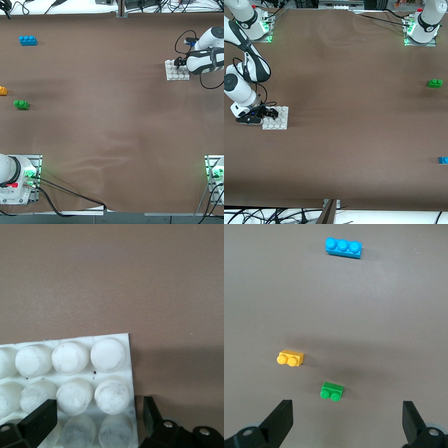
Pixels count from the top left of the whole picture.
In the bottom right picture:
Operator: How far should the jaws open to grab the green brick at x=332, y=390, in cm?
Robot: It measures about 6.4 centimeters.
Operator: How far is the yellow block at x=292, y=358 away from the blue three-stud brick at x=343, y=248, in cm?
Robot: My estimate is 33.6 centimeters.
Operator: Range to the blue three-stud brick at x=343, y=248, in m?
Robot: Roughly 0.490 meters from the viewpoint.
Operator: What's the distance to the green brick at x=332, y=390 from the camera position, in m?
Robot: The depth is 0.559 meters.
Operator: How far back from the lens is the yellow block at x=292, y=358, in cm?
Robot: Somewhere near 53.8 centimeters.
